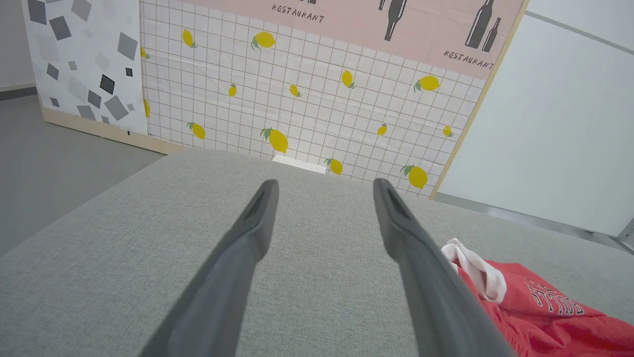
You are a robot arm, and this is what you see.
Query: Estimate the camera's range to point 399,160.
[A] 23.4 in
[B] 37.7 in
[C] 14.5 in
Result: [B]
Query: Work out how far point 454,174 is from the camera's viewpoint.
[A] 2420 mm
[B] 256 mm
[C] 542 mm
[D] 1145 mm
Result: [D]
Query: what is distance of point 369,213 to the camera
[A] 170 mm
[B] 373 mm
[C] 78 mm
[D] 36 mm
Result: [B]
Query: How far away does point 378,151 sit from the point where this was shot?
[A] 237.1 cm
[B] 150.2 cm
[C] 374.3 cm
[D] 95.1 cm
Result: [D]
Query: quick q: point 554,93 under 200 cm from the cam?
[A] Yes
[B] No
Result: [A]
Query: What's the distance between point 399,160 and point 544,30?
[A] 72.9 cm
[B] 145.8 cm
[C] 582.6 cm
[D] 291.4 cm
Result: [A]
